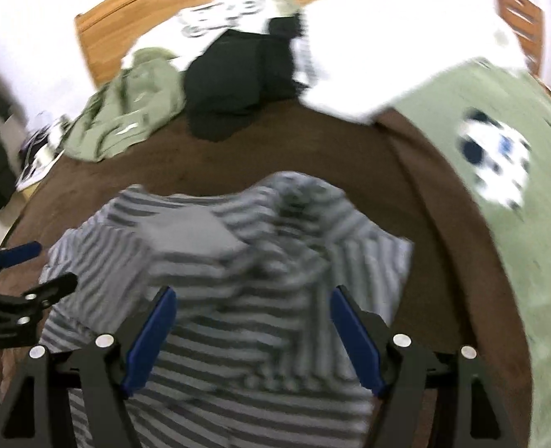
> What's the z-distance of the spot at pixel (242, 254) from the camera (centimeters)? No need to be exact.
22 cm
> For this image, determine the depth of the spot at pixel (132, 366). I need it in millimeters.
60 mm
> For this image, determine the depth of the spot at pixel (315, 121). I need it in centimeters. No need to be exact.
43 cm
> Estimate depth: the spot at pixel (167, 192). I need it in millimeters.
396 mm
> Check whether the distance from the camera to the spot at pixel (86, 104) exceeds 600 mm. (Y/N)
Y
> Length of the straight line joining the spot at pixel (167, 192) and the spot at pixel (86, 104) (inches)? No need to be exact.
46 in
